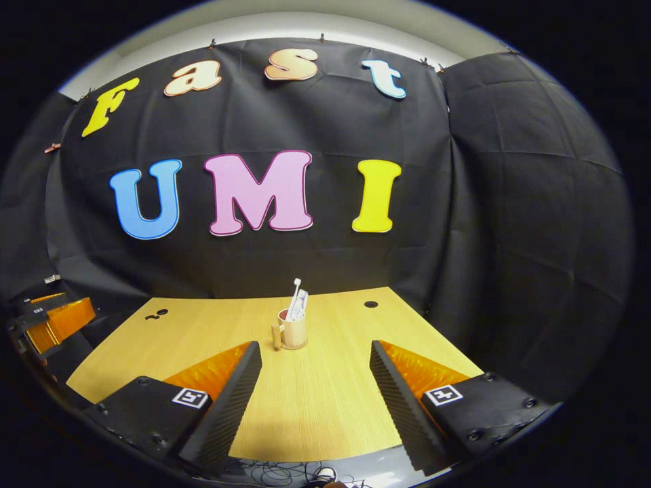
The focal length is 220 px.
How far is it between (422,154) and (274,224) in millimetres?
693

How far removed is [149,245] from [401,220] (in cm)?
100.3

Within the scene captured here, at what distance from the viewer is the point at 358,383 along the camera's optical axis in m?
0.405

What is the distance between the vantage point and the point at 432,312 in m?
0.888

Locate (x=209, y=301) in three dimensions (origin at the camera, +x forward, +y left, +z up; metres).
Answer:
(0.808, 0.492, -0.278)

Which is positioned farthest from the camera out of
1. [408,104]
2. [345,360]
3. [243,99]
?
[408,104]

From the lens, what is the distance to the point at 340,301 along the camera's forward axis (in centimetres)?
84.9

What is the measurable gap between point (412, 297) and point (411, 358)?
93.1 centimetres

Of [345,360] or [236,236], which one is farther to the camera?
[236,236]

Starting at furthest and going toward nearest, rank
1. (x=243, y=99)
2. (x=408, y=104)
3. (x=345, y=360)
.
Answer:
1. (x=408, y=104)
2. (x=243, y=99)
3. (x=345, y=360)

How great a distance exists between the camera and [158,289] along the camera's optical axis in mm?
728

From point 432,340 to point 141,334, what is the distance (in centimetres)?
95.8

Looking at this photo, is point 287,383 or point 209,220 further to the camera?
point 209,220

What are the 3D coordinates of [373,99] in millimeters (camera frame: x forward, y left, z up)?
(680, -204, 662)

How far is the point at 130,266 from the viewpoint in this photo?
2.062ft

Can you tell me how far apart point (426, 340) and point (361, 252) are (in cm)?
45.6

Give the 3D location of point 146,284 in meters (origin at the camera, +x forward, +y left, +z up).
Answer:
(0.695, 0.774, -0.195)

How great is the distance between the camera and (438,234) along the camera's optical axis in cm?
87.0

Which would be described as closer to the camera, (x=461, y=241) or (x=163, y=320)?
(x=163, y=320)

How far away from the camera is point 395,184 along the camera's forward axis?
2.605 ft

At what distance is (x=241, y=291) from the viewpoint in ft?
2.690

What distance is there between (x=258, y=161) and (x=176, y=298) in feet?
2.465

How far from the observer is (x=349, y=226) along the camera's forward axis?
0.805 meters
